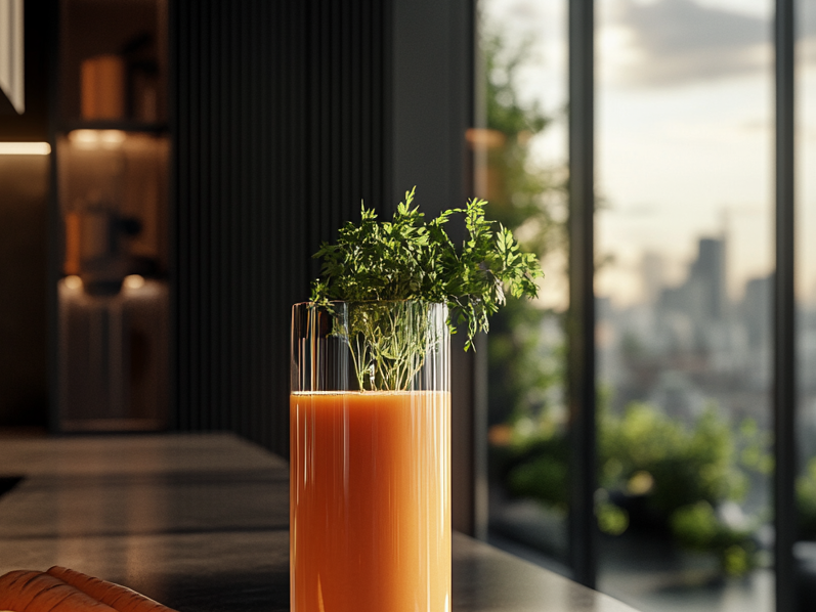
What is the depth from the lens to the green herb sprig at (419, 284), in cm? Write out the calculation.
Opposite edges: (357, 386), (534, 253)
Actual size parallel to the image plane ≈ 12.0 cm
Size in pixels = √((534 - 357)² + (386 - 253)²) = 221 px
Focal length ≈ 1150 px
Distance = focal length × actual size / size in pixels = 1150 × 12.0 / 221 = 62.4 cm
